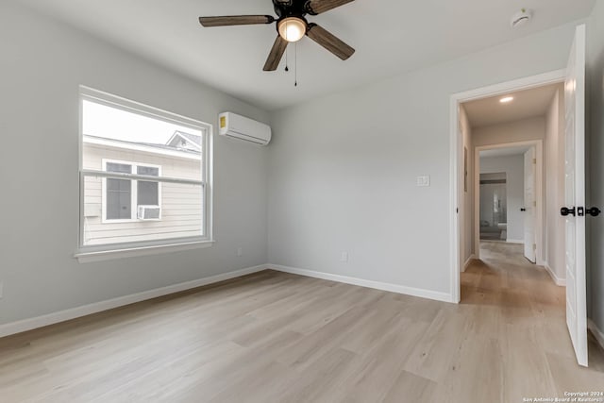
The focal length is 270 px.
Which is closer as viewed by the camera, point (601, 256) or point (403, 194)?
point (601, 256)

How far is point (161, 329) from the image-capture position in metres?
2.24

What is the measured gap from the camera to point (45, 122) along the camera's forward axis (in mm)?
2324

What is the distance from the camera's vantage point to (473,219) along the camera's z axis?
532cm

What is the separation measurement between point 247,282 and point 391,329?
2.06 meters

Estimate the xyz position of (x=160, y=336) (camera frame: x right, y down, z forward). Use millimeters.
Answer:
(-1109, 1061, 2133)

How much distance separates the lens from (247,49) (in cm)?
274

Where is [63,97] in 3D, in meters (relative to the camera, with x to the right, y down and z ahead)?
(-2.13, -0.93, 2.42)

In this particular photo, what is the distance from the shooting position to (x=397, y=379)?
159 cm

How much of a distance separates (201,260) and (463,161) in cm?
429

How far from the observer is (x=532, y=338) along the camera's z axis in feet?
6.81

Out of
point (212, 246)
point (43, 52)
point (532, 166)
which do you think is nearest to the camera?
point (43, 52)

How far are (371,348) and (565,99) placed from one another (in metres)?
2.54

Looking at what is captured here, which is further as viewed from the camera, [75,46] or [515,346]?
[75,46]

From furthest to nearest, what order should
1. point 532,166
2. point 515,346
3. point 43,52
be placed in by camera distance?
point 532,166 > point 43,52 > point 515,346

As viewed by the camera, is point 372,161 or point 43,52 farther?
point 372,161

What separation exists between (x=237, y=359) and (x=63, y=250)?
1886mm

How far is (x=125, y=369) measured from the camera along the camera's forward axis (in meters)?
1.69

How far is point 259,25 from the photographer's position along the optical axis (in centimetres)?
238

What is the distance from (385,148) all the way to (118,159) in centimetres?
302

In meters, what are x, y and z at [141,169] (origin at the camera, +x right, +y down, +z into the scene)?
(-1.80, -0.36, 3.04)

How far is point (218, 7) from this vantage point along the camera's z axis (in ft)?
7.11

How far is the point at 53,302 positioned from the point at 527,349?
376 centimetres
